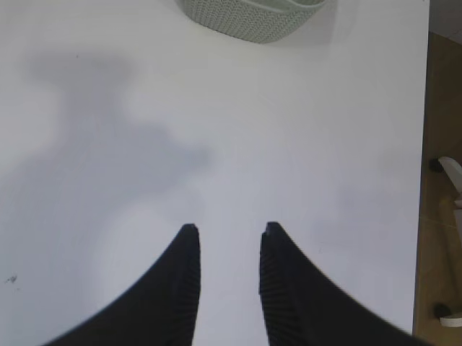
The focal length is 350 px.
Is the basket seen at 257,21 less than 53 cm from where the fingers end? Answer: yes
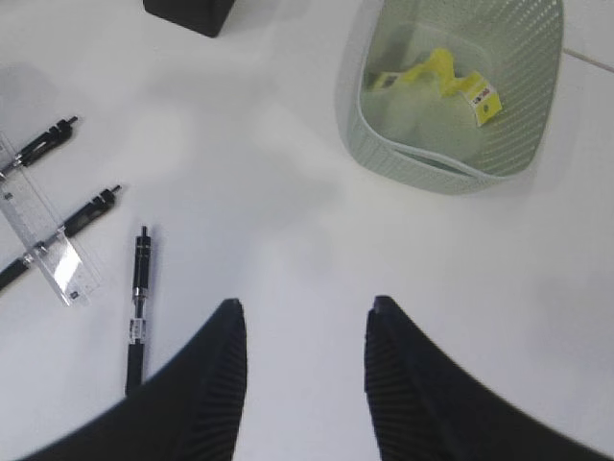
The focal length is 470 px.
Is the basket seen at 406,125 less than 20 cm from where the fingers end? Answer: no
